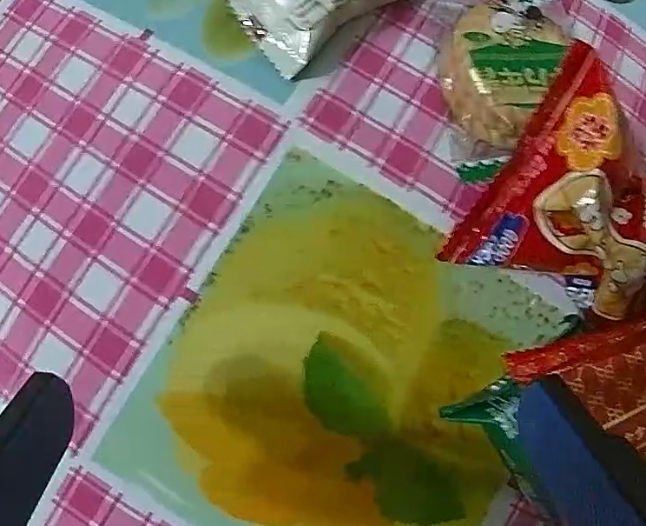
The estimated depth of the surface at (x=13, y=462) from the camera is eight centimetres.
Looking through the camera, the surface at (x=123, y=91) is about sixteen centimetres away.
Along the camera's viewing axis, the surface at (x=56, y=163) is sixteen centimetres out.
